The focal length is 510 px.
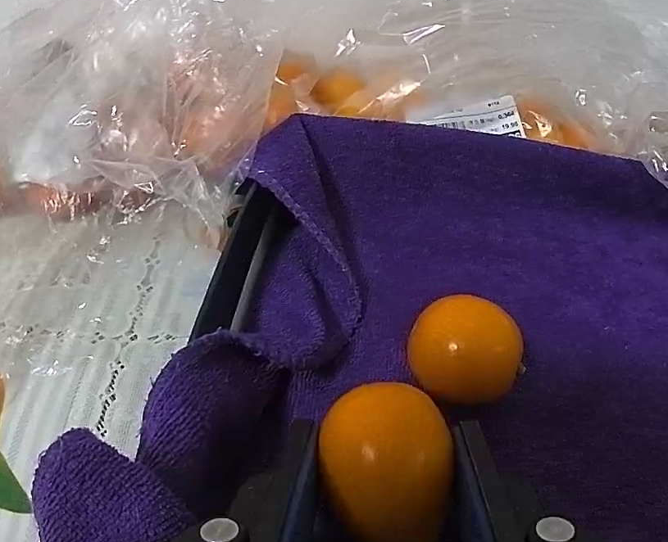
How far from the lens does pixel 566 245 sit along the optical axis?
211 millimetres

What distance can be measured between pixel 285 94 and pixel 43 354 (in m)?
0.155

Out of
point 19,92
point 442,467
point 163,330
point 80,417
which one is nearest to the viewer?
point 442,467

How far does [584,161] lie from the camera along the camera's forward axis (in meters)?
0.210

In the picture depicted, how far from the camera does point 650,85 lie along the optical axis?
22.3 cm

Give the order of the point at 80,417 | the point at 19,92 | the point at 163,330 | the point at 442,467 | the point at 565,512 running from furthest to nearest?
the point at 19,92 → the point at 163,330 → the point at 80,417 → the point at 565,512 → the point at 442,467

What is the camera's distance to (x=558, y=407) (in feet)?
0.480

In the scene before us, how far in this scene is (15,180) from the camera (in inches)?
7.99

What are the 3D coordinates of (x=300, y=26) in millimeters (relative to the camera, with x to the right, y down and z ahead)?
(-22, -139, 264)

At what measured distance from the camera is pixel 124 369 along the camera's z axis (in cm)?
16.1

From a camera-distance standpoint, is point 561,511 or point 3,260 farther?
point 3,260

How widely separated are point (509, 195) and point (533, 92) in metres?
0.063

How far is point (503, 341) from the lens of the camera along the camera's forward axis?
0.137m

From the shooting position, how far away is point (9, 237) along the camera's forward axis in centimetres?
21.3

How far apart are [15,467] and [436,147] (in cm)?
20.7

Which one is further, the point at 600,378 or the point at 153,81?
the point at 153,81

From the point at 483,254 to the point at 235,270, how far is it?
105mm

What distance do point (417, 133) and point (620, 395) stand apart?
0.451 ft

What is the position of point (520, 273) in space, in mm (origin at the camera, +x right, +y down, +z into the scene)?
(75, 1, 194)

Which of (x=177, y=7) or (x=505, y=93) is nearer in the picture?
(x=177, y=7)

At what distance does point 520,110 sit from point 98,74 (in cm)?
20.1

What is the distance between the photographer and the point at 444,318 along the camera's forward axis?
0.458 feet

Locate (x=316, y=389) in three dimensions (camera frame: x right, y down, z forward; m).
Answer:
(-0.006, 0.036, 0.151)
